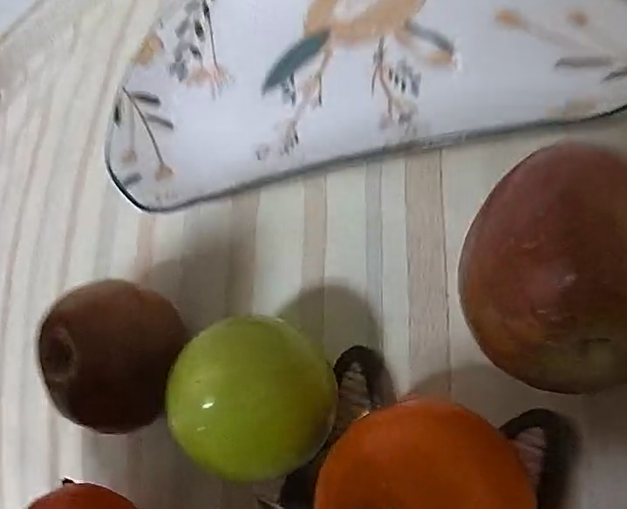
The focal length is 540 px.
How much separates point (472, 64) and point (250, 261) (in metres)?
0.118

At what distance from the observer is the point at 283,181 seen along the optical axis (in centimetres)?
23.1

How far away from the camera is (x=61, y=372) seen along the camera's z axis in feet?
0.625

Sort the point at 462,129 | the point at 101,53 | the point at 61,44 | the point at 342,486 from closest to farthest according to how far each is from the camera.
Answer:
the point at 342,486 → the point at 462,129 → the point at 101,53 → the point at 61,44

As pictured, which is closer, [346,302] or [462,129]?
[462,129]

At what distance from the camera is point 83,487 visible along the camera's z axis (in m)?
0.185

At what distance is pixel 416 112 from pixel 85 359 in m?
0.151

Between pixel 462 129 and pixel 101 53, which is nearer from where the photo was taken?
pixel 462 129

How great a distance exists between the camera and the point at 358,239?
0.664 feet

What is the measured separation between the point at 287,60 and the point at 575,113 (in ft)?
0.464

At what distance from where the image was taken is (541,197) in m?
0.112

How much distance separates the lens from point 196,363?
0.504ft

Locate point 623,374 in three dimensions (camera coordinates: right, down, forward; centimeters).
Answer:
(7.5, 2.7, 11.3)

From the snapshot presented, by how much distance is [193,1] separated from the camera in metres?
0.282

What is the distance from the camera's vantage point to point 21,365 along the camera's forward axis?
31.3 centimetres

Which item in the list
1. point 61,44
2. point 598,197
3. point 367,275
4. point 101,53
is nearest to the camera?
point 598,197

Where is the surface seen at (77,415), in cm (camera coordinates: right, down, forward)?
(-9.5, 5.5, 19.2)

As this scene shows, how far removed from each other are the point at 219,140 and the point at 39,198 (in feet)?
0.615

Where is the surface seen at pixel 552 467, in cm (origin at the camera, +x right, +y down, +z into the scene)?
(7.2, 6.3, 14.2)

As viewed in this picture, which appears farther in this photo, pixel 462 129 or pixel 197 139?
pixel 197 139

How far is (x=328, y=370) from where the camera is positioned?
0.169 meters

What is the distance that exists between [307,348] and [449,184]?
0.256 ft

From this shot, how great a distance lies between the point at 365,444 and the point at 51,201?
0.305 m
